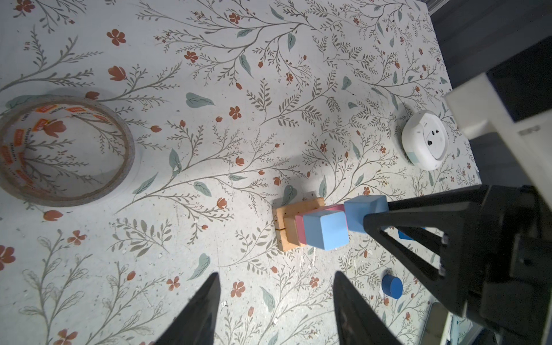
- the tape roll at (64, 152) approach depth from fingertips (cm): 10.9
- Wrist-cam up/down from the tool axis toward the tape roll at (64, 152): up
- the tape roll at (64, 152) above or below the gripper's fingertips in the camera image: above
